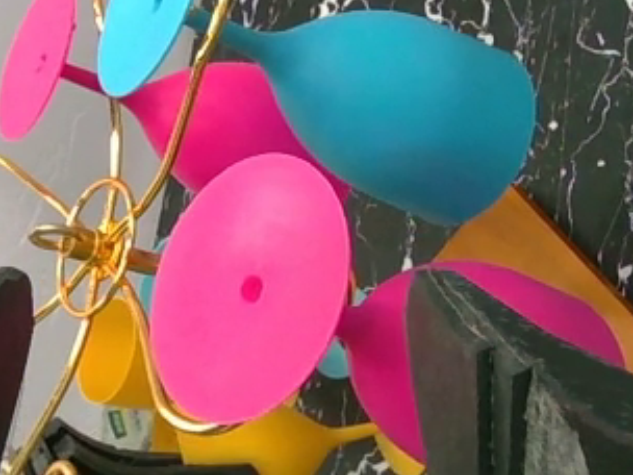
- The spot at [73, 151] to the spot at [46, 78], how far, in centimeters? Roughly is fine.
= 58
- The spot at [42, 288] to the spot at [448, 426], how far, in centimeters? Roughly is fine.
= 81
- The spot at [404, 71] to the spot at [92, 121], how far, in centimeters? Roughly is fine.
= 66
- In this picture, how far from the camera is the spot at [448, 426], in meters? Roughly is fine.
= 0.12
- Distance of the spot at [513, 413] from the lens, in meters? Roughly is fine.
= 0.10
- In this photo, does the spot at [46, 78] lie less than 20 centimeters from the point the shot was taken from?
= No
